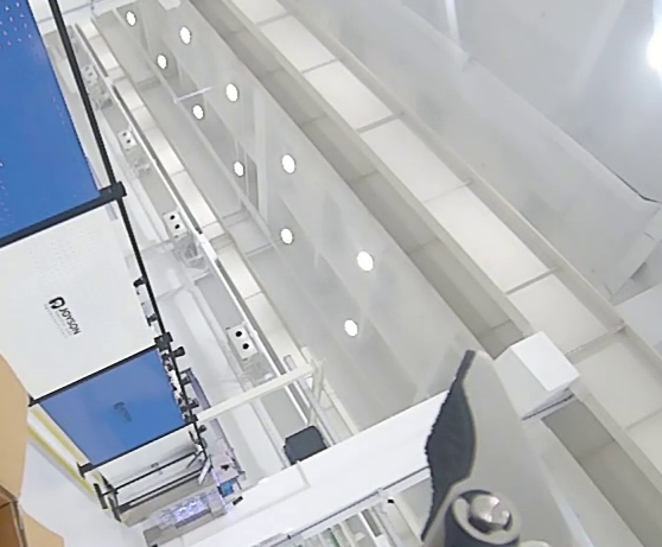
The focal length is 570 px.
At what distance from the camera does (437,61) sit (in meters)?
8.97

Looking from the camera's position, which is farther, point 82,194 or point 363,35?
point 363,35

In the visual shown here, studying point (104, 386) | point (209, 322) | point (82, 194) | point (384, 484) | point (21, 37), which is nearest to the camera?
point (21, 37)

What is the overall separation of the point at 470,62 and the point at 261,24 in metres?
3.58

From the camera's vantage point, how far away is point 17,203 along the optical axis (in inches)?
94.11

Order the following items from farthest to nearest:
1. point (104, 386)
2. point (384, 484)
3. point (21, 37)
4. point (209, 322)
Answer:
point (209, 322)
point (384, 484)
point (104, 386)
point (21, 37)

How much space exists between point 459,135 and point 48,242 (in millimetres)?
7615

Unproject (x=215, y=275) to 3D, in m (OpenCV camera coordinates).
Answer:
(-1.941, 0.026, 9.696)

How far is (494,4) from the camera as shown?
7990 millimetres

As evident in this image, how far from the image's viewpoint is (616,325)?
8.25 metres

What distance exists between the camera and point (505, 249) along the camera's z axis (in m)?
8.68

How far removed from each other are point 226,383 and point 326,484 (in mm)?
2446

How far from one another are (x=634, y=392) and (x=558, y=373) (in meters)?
1.01

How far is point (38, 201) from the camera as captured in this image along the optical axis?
2.44 meters

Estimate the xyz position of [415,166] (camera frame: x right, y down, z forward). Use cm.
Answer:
(121.1, -156.6, 917.1)

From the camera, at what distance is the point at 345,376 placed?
988.0 centimetres

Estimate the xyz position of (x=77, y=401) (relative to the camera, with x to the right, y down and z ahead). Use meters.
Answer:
(-1.782, 0.911, 3.752)

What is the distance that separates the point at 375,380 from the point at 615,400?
3.49 metres

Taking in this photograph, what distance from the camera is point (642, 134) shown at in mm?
7258

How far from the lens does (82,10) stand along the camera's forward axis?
9592 mm

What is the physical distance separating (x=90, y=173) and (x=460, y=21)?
23.680 feet

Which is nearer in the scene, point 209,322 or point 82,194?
point 82,194

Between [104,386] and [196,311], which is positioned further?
[196,311]
